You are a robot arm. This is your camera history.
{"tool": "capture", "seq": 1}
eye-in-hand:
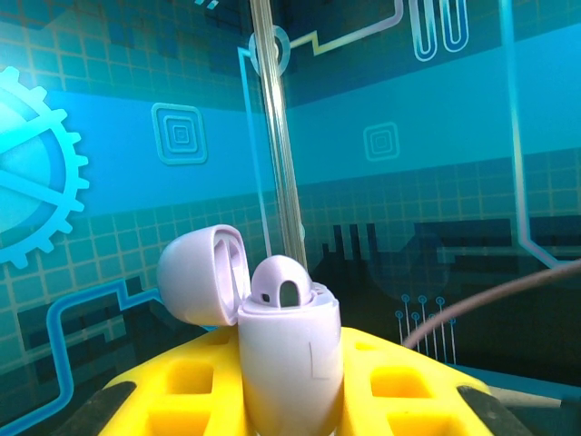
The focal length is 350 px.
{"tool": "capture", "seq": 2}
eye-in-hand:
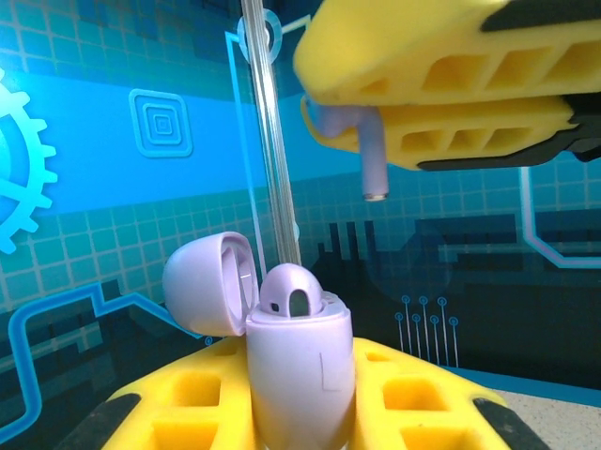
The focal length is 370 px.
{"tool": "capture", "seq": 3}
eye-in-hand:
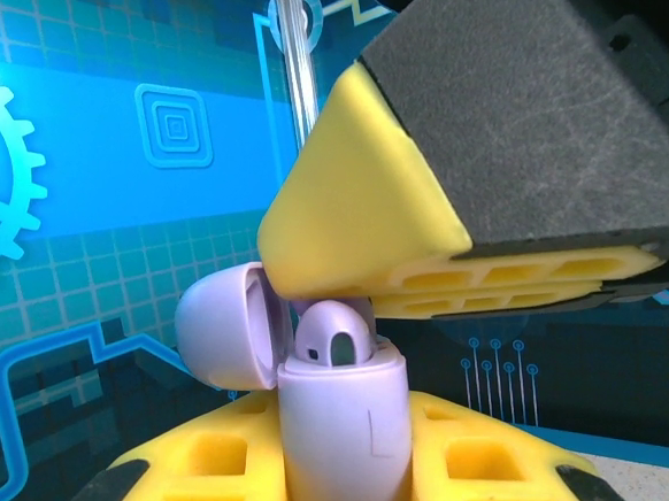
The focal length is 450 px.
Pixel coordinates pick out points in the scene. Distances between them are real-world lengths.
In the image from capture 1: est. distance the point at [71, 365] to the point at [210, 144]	45.9 cm
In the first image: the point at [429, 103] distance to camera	68.2 cm
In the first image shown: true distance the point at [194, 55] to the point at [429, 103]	48.1 cm
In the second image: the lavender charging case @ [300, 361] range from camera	7.2 cm
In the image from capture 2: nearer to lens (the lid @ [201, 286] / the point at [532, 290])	The lid @ [201, 286]
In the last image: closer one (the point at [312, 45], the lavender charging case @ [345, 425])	The lavender charging case @ [345, 425]
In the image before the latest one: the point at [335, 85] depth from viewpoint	7.4 cm
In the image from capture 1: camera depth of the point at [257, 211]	83.8 cm
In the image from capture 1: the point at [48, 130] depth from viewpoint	50.4 cm
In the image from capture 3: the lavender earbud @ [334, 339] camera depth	6.4 cm
